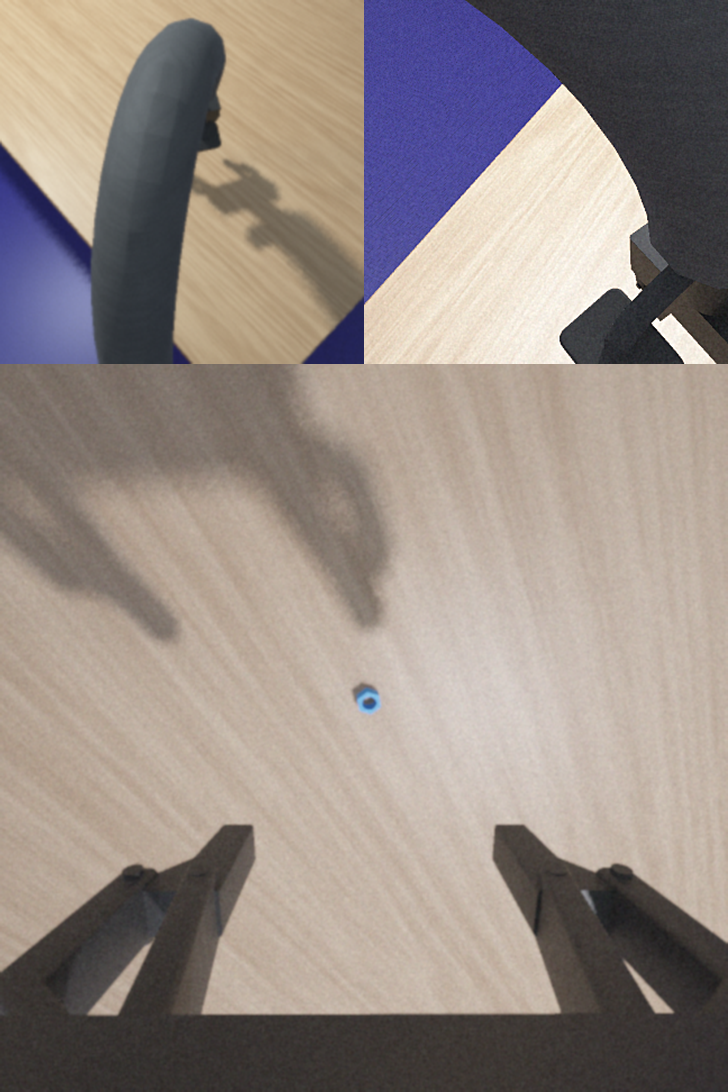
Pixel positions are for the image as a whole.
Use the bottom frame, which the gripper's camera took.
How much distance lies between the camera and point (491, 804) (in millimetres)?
229

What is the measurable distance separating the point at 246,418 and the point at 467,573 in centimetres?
9.2

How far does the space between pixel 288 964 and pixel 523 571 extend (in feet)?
0.912

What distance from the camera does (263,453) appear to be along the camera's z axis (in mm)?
141

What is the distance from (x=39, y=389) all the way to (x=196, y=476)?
1.86 inches

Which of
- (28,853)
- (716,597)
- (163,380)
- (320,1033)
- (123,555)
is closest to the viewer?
(320,1033)

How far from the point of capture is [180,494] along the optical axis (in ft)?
0.476

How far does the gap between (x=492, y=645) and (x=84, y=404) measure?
6.41 inches

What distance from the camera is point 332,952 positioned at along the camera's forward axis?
28.8 centimetres

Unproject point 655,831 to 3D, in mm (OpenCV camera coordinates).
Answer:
(171, 60, 250)

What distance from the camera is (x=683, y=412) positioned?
0.472 feet

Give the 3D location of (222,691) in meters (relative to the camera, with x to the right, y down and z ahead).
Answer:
(-0.061, -0.015, 0.184)

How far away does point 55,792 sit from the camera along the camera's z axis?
20.4 cm

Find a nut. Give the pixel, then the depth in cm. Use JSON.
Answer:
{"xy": [373, 705], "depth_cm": 19.0}

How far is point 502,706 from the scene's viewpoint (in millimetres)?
198

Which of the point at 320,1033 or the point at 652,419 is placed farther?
the point at 652,419

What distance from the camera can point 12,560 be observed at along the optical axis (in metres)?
0.152

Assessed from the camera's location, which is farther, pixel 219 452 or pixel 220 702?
pixel 220 702
